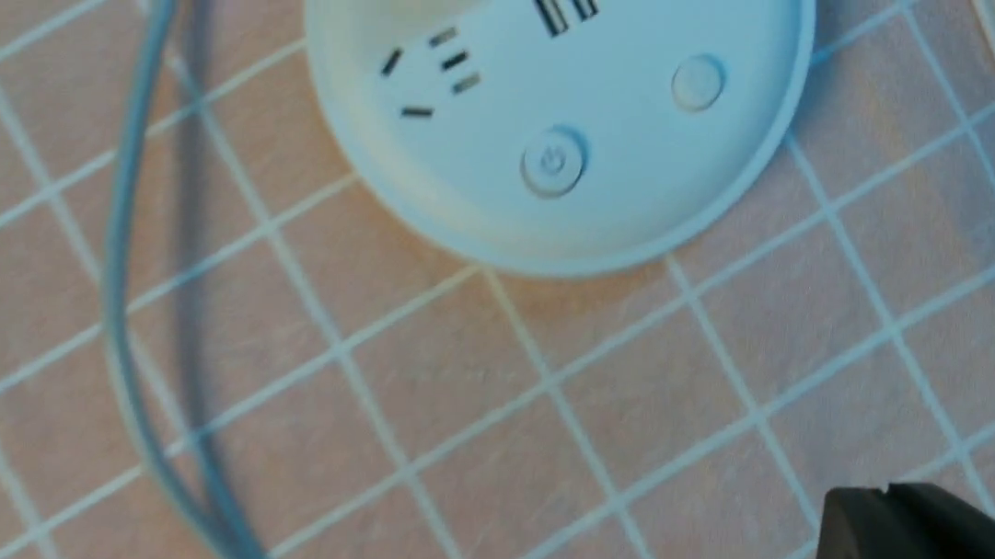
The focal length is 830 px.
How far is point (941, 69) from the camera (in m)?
0.248
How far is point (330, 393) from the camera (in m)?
0.240
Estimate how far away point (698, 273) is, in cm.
24.5
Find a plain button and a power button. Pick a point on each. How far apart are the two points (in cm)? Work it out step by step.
Plain button: at (698, 81), depth ≈ 21.3 cm
Power button: at (551, 163), depth ≈ 21.0 cm
Gap across the image ≈ 4.3 cm
Depth gap = 21.3 − 21.0 = 0.3 cm
Distance = √(gap across the image² + depth gap²) = √(4.3² + 0.3²) = 4.3 cm
